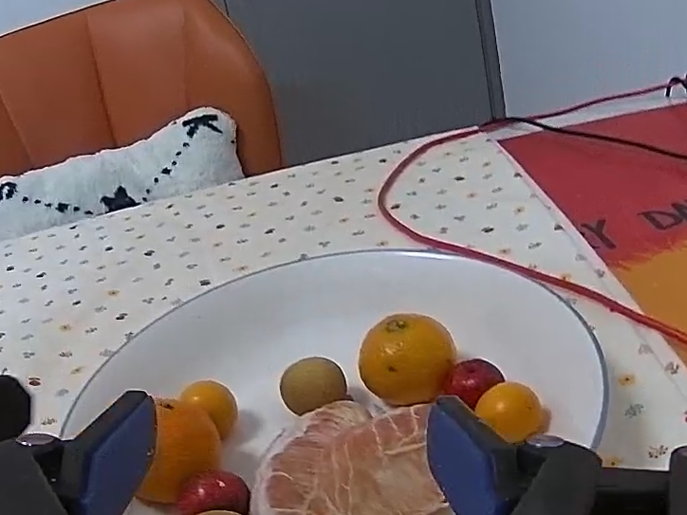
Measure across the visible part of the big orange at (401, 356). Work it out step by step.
Physical span ≈ 3.6 cm
Edge pixels: (363, 339), (445, 377)
Span in pixels = sqrt((445 - 363)^2 + (377 - 339)^2) = 90 px
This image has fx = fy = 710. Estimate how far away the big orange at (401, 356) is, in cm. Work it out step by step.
Depth = focal length * physical span / span in pixels = 710 * 3.6 / 90 = 28.4 cm
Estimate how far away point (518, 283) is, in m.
0.291
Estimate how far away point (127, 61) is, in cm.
99.2
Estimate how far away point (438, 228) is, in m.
0.439
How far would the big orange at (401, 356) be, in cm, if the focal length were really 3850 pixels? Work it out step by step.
Depth = focal length * physical span / span in pixels = 3850 * 3.6 / 90 = 154.0 cm
